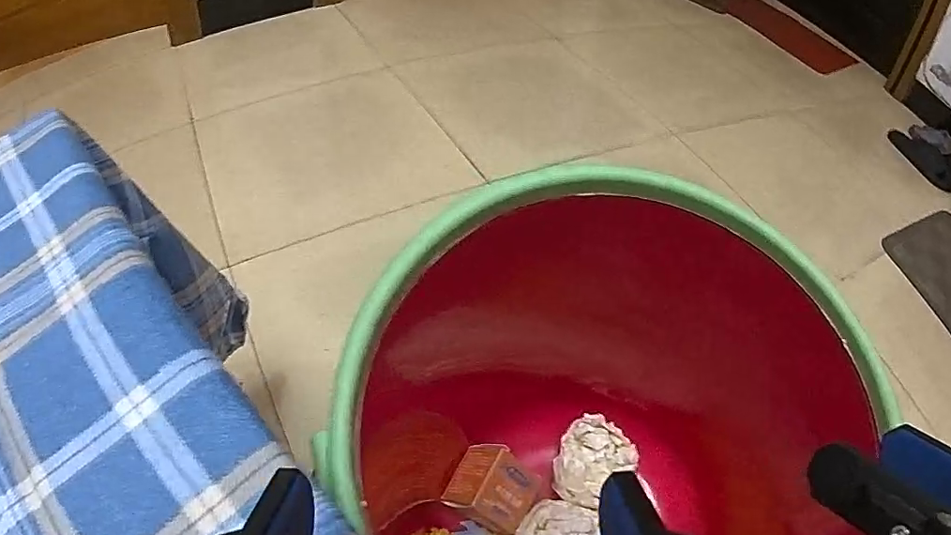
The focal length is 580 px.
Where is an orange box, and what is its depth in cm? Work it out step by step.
Location: (494, 486)
Edge pixels: (456, 465), (531, 508)
Span in pixels = √((531 - 456)² + (508 - 465)²) = 86 px
Real span ≈ 6.2 cm
Distance from the camera = focal length · real span / span in pixels = 580 · 6.2 / 86 = 41.8 cm
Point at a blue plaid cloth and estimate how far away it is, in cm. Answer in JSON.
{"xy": [0, 369], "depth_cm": 17.2}
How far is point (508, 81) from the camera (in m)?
1.310
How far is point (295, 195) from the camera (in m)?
1.035
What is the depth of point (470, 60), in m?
1.357
